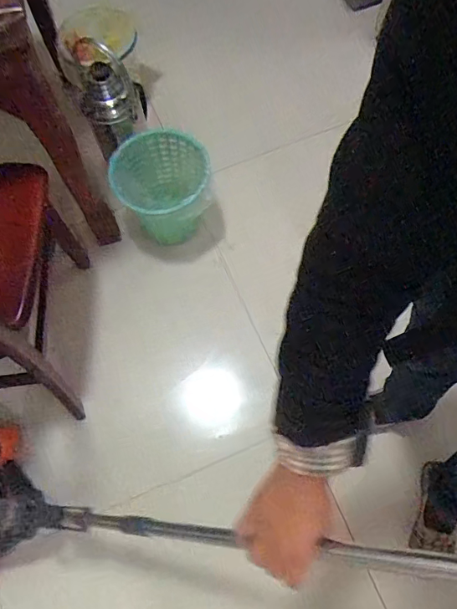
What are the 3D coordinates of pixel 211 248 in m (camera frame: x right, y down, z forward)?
(-0.050, -0.164, 1.367)

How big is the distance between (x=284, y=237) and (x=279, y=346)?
3.125 feet

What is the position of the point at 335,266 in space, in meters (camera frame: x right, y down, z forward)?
(0.085, -0.030, 0.374)

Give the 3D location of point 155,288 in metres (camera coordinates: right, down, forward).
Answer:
(-0.204, -0.046, 1.309)

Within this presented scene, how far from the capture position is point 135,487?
3.705 ft

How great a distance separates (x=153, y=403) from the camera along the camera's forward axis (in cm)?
126.3

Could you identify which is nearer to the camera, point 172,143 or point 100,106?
point 100,106

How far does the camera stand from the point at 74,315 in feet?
4.114

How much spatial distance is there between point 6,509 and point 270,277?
0.881m

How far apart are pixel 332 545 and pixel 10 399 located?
1.004 meters

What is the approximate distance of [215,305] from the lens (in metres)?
1.339

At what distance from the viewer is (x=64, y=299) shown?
1235mm

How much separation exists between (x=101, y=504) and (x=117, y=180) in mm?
801

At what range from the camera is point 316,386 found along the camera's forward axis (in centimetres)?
42.9

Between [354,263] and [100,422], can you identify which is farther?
[100,422]

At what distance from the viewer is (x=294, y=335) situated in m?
0.412

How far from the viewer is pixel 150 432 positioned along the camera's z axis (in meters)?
1.227

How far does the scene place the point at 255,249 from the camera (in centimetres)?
130.2

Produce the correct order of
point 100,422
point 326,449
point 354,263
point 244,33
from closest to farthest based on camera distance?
point 354,263 < point 326,449 < point 244,33 < point 100,422

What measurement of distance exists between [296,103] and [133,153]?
1.663ft

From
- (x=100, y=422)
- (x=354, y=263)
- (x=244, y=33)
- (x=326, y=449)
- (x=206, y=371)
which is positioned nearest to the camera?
(x=354, y=263)

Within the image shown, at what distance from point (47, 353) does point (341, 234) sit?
1034mm

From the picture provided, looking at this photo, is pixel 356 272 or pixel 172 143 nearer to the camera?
pixel 356 272
